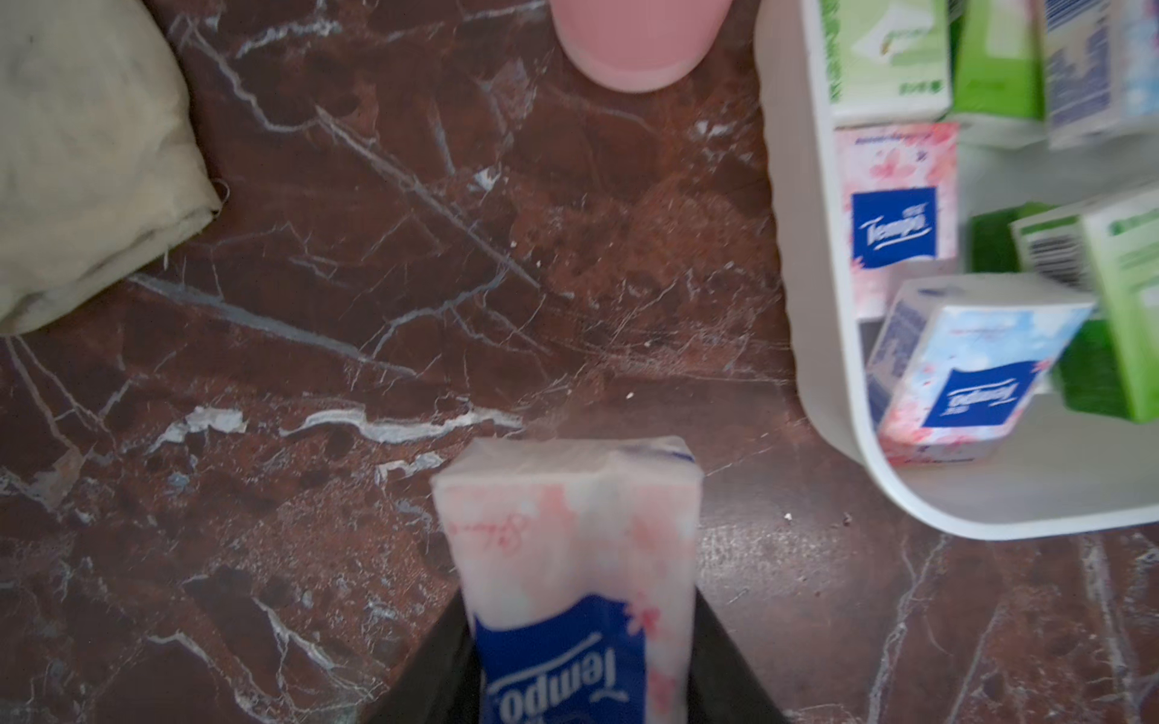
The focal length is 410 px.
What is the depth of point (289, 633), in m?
0.215
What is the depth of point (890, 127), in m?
0.165
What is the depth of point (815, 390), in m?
0.172
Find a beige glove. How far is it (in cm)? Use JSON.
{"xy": [106, 189], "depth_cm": 20.0}
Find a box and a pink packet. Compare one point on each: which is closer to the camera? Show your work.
Box: pixel (887, 41), depth ≈ 16.2 cm
Pink packet: pixel (569, 519), depth ≈ 7.3 cm
Comparison: 7.3 < 16.2
Closer to the camera: pink packet
